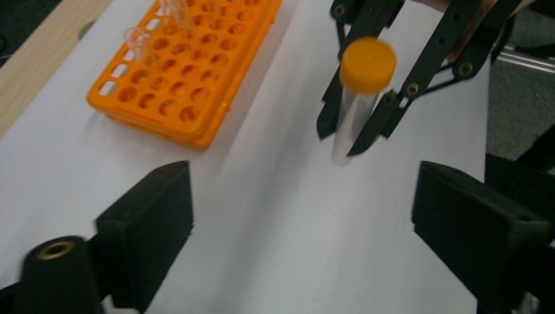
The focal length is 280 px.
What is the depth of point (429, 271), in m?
0.25
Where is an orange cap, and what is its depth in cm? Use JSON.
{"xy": [368, 62], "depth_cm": 10.8}
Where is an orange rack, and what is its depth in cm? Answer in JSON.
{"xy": [178, 109], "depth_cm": 26.3}
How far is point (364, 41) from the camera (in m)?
0.11
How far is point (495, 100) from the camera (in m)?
1.11
